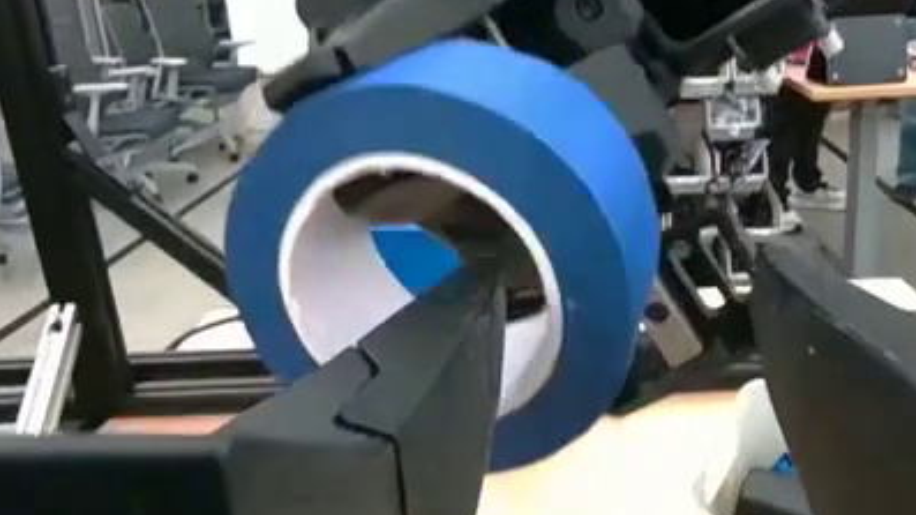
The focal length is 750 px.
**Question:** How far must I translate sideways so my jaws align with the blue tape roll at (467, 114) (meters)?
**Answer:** Left: 0.02 m

